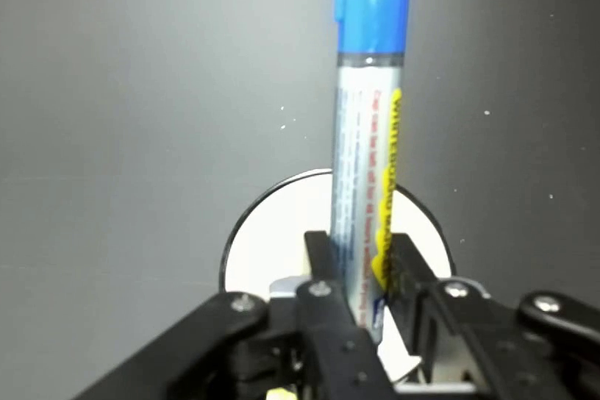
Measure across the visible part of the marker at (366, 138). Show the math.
True size ≈ 1.7 cm
Edge pixels: (334, 137), (397, 140)
Size in pixels = √((397 - 334)² + (140 - 137)²) = 63 px
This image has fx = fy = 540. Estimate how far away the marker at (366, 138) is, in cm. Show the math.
Distance = focal length × true size / size in pixels = 540 × 1.7 / 63 = 14.6 cm
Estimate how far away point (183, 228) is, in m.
0.33
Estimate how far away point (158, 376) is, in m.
0.10
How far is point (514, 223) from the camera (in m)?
0.30
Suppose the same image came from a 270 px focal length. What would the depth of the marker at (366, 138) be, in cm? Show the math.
Distance = focal length × true size / size in pixels = 270 × 1.7 / 63 = 7.3 cm
